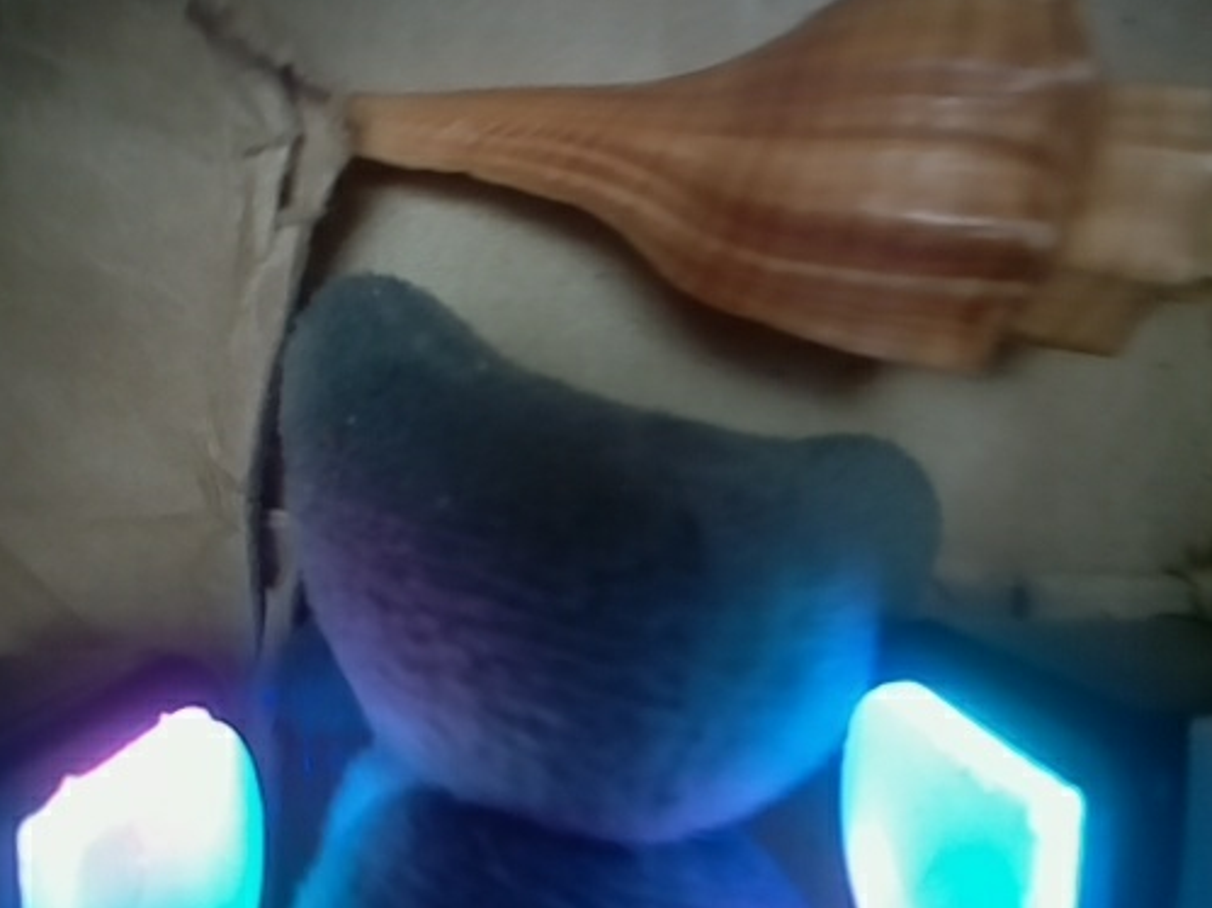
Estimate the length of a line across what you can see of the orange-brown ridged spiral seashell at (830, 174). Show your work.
Physical size ≈ 2.5 cm
Endpoints: (812, 15), (852, 353)
Size in pixels = √((852 − 812)² + (353 − 15)²) = 340 px
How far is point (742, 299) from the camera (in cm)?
6.1
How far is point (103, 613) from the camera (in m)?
0.078
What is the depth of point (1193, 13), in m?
0.076
